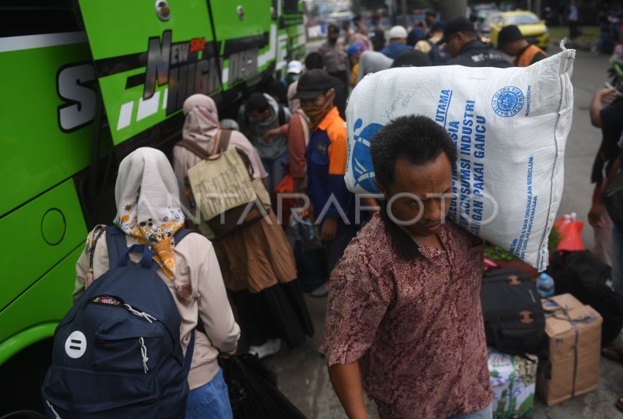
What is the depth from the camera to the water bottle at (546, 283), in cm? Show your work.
Edges: (544, 272), (544, 297)
Actual size across the view: about 17.5 cm
Size in the image = 297 - 272 = 25 px
Focal length: about 470 px
Distance from the camera = focal length * actual size / size in the image = 470 * 17.5 / 25 = 329.0 cm
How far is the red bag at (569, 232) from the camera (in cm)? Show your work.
Edges: (570, 213), (570, 251)
Actual size across the view: about 30.1 cm
Size in the image = 251 - 213 = 38 px
Distance from the camera = focal length * actual size / size in the image = 470 * 30.1 / 38 = 372.3 cm
